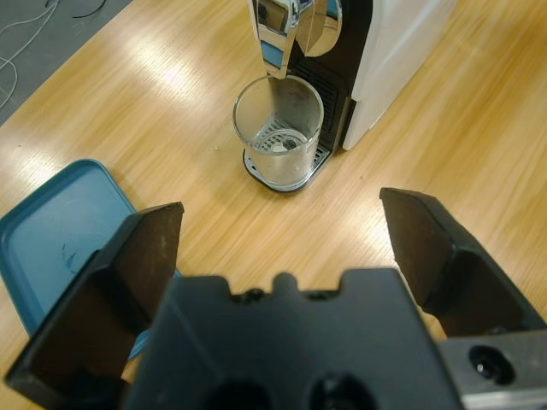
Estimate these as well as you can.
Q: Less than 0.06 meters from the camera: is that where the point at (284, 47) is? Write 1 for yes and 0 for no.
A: 0
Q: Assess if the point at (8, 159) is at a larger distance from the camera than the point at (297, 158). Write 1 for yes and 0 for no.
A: 1
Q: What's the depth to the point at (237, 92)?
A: 0.335 meters
